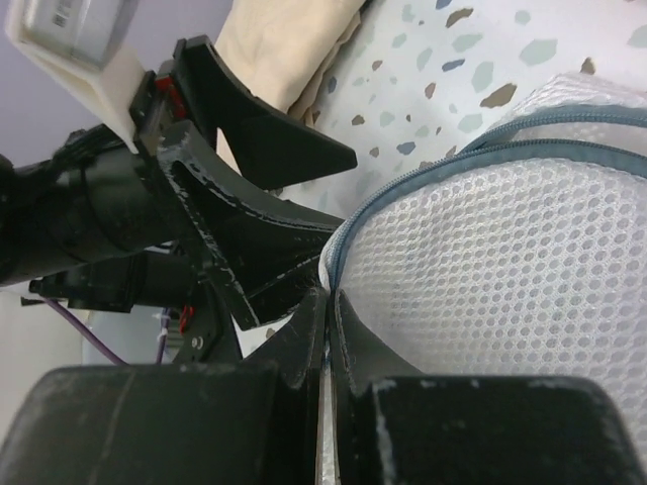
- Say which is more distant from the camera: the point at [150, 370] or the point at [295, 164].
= point at [295, 164]
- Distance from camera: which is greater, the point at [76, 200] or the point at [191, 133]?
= point at [76, 200]
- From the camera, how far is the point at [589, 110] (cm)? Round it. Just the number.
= 13
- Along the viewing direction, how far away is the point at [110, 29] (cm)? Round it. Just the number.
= 13
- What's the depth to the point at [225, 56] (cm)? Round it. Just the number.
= 46
